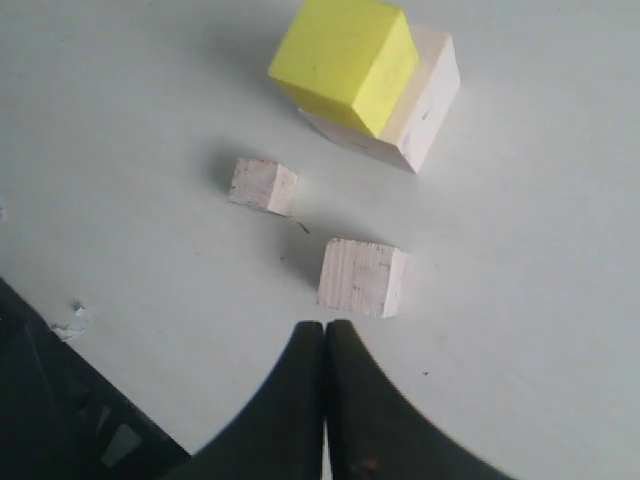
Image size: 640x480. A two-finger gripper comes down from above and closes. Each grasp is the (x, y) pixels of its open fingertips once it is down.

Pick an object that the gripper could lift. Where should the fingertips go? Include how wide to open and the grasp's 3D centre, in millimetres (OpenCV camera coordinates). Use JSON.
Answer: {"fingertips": [[350, 230], [375, 331]], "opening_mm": 79, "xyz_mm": [34, 45, 375]}

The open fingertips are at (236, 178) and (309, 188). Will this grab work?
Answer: Yes

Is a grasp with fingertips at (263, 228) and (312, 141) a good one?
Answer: No

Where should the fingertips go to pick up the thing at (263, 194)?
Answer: [[262, 224], [278, 157]]

